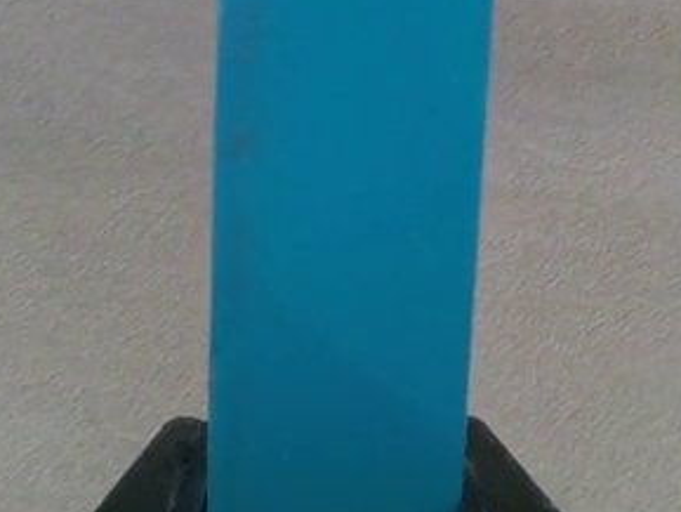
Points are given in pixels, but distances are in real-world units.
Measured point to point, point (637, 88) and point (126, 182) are 9cm apart.
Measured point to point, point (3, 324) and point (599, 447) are 11cm apart.
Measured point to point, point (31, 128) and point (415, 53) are 11cm apart.
